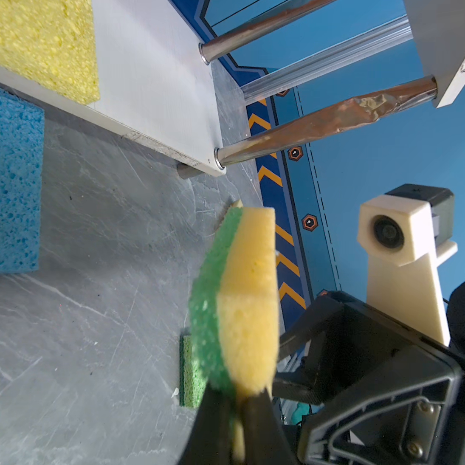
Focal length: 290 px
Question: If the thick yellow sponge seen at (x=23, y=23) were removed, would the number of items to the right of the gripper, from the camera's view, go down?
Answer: no

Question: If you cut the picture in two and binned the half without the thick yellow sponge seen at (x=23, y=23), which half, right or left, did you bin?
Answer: right

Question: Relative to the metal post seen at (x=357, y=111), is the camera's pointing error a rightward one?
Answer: no

